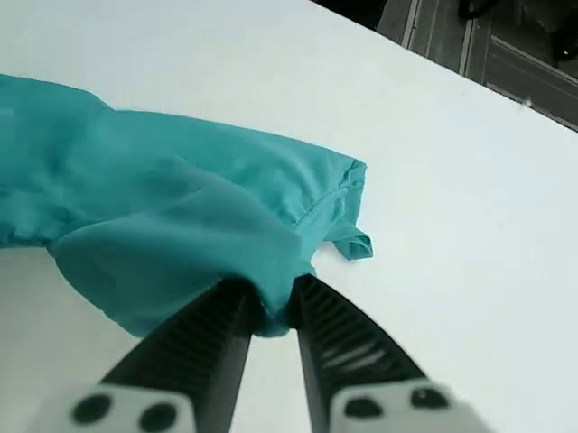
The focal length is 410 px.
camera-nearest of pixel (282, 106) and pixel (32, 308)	Pixel (32, 308)
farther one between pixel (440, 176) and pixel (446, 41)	Pixel (446, 41)
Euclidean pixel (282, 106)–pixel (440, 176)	0.165 meters
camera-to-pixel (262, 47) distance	0.377 meters
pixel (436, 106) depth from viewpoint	0.418 meters
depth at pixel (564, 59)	1.551 meters
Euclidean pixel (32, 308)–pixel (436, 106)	0.389 meters
